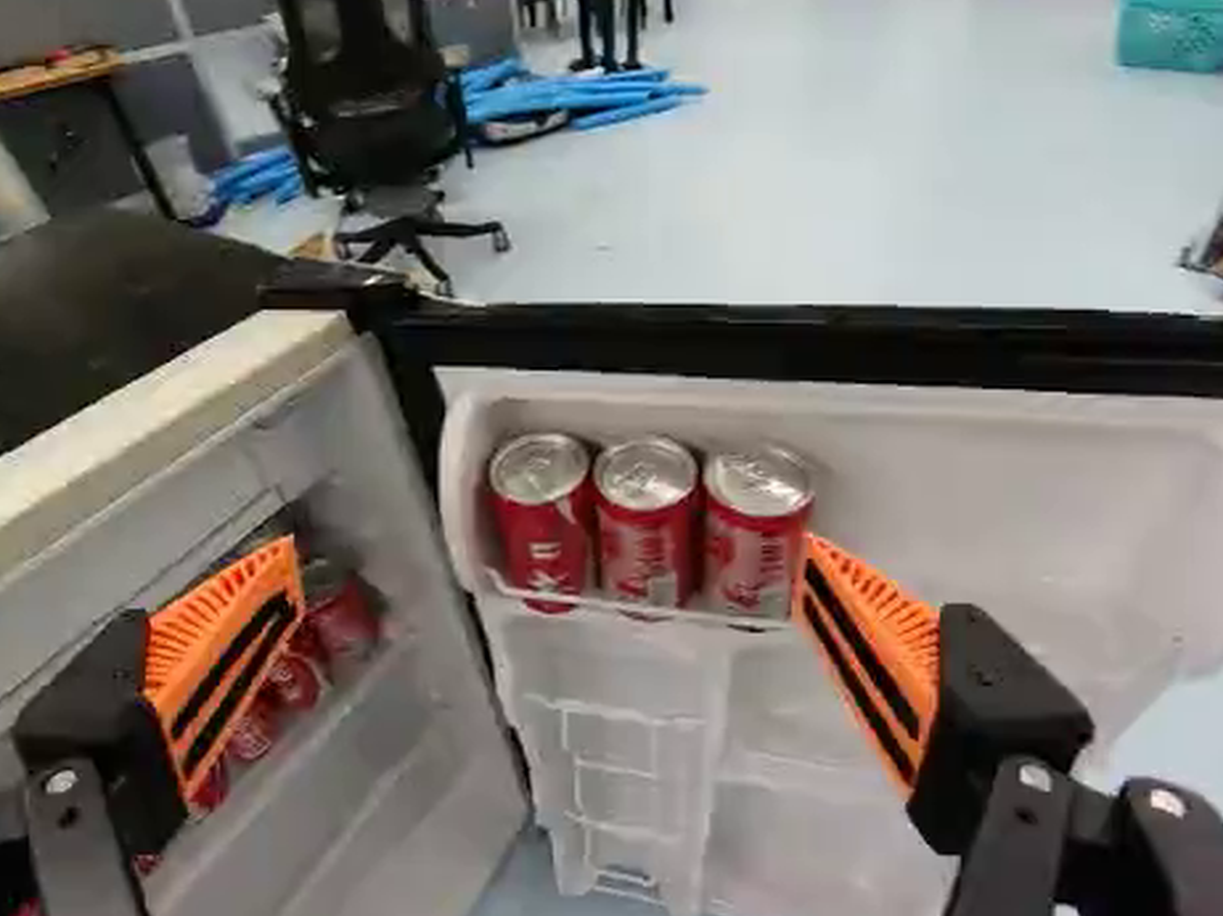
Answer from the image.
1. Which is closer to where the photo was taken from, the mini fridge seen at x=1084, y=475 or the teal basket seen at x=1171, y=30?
Going with the mini fridge.
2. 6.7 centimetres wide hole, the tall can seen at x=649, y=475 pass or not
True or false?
True.
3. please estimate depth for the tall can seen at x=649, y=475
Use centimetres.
Roughly 33.4 centimetres from the viewpoint.
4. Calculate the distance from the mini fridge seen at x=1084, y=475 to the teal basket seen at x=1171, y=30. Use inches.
roughly 159.5 inches
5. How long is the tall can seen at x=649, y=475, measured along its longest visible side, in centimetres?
Roughly 9.3 centimetres at its longest.
